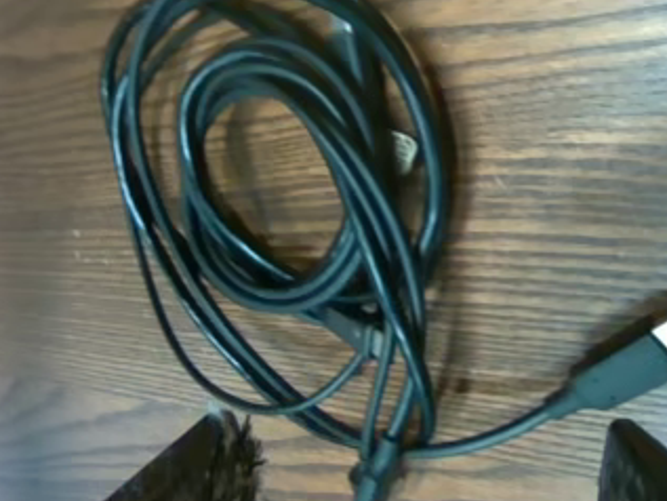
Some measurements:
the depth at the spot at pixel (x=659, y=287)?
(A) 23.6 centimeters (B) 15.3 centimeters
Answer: (B) 15.3 centimeters
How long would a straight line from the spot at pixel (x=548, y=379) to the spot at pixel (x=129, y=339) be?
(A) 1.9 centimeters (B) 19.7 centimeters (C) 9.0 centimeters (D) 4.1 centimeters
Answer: (B) 19.7 centimeters
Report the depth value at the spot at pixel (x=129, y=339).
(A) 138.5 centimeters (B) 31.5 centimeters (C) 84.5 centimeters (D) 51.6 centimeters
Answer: (B) 31.5 centimeters
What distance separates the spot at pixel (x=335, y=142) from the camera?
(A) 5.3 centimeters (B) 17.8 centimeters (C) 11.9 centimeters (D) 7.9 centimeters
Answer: (B) 17.8 centimeters
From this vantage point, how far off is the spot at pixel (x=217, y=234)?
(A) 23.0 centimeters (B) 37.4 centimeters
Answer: (A) 23.0 centimeters
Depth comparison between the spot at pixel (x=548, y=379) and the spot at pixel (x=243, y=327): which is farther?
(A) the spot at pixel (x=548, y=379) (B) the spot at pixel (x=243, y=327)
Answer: (B) the spot at pixel (x=243, y=327)
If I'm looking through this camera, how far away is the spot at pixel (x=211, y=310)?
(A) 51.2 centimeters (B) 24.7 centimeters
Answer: (B) 24.7 centimeters
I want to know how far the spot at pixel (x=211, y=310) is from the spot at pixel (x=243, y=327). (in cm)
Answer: 1.8 centimeters
